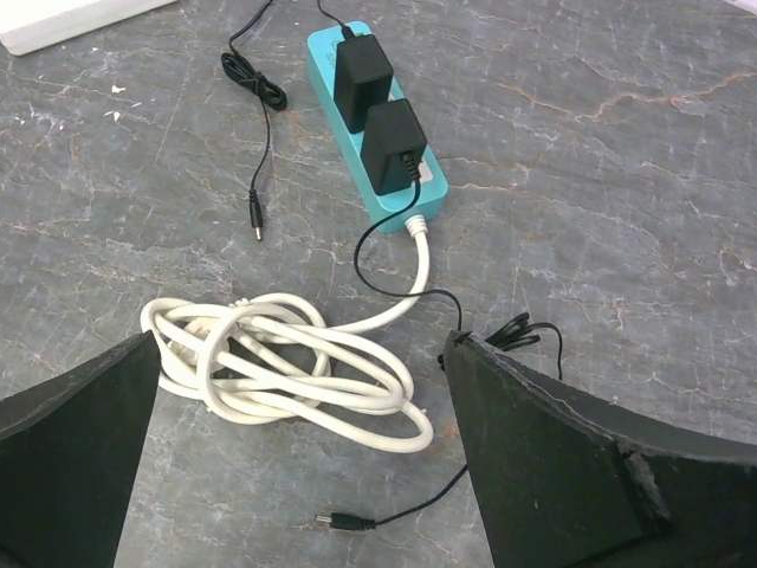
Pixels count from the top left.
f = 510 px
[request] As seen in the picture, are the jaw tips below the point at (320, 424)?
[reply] No.
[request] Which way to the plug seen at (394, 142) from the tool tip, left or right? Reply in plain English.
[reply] With the gripper as reference, the plug seen at (394, 142) sits to the right.
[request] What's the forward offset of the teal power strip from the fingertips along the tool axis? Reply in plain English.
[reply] The gripper's remaining advance to be level with the teal power strip is 17 cm.
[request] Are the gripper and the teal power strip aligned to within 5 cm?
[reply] No
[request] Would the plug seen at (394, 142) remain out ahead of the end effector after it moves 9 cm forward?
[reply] Yes
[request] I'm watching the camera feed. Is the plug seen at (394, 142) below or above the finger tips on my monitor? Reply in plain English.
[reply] The plug seen at (394, 142) appears above the finger tips in the picture.
